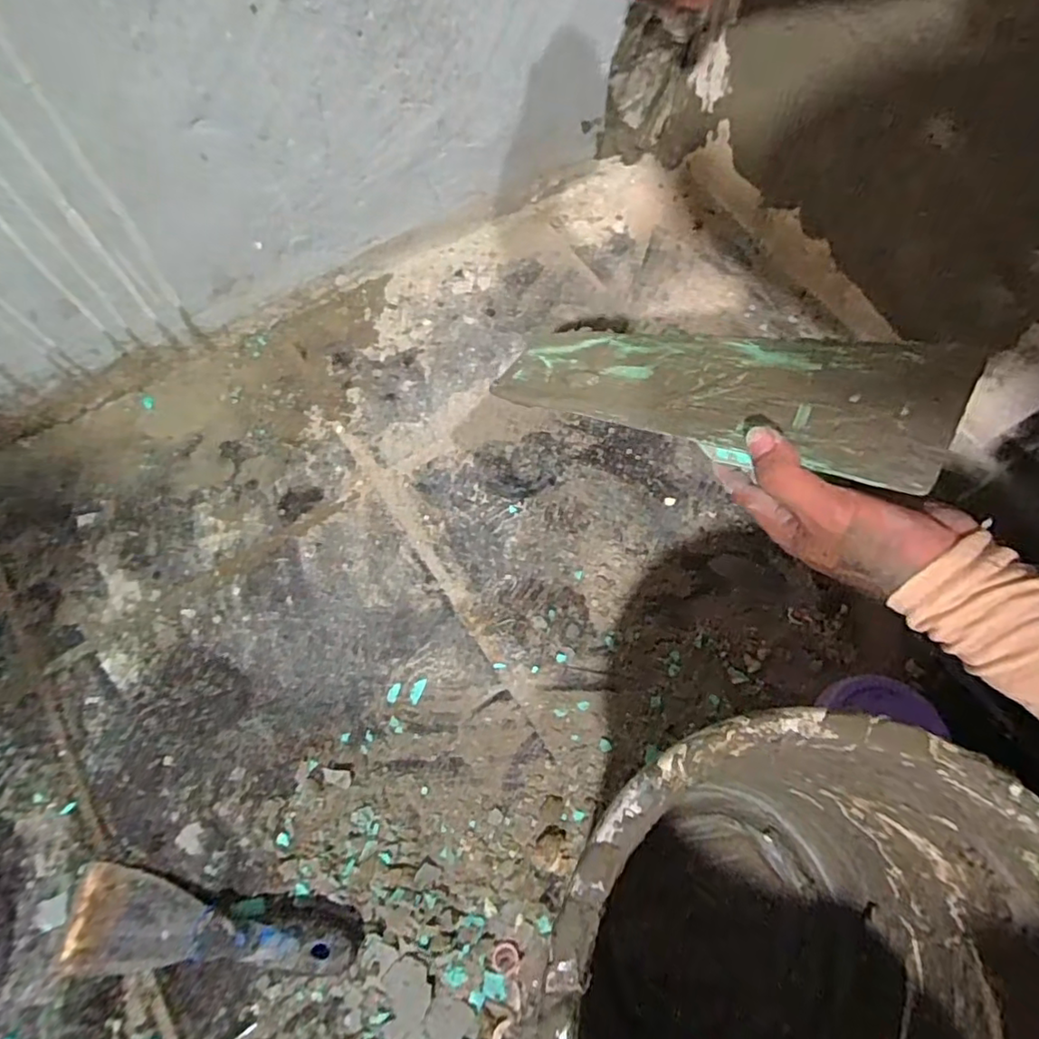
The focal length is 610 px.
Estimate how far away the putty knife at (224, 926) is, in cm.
40.0
